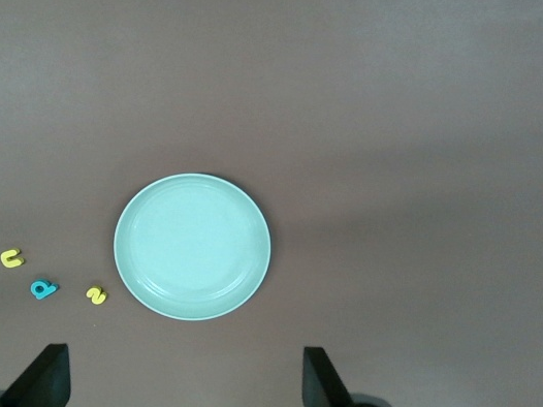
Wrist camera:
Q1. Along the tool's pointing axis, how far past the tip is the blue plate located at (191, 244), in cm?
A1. approximately 36.3 centimetres

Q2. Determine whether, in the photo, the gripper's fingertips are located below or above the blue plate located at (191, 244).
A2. below

